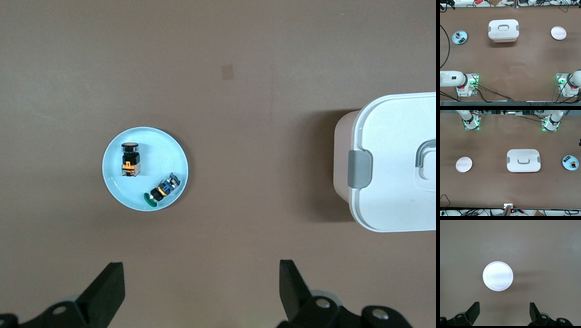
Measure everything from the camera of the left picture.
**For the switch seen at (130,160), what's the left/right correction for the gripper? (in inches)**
left by 7.0 in

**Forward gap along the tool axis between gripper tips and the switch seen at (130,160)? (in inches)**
approx. 15.4 in

